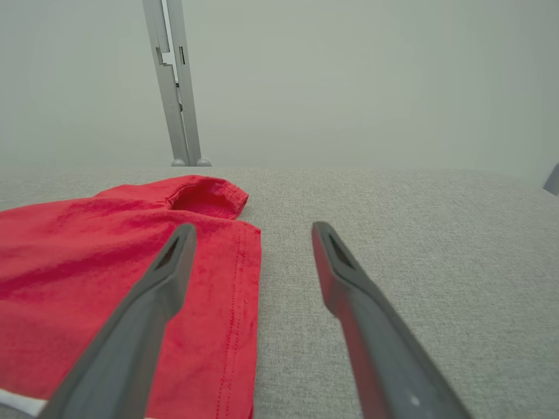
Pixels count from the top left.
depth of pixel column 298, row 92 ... 26.2 inches
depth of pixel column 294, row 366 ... 7.0 inches
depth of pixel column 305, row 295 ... 8.7 inches
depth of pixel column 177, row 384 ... 5.9 inches
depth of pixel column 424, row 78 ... 26.3 inches
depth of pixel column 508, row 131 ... 29.4 inches
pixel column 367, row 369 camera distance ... 2.6 inches
